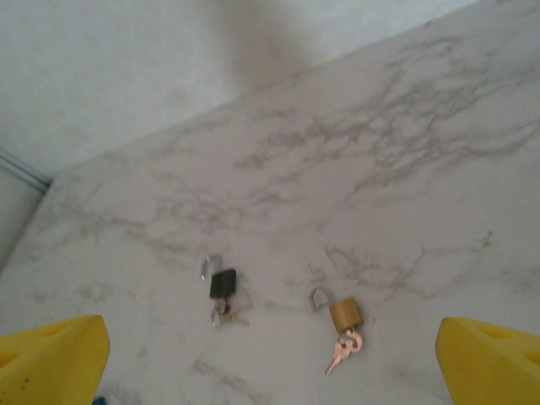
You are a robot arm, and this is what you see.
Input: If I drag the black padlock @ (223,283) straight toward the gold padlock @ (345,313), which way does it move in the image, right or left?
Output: Right.
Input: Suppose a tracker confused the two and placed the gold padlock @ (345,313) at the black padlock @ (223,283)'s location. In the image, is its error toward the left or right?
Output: Left.
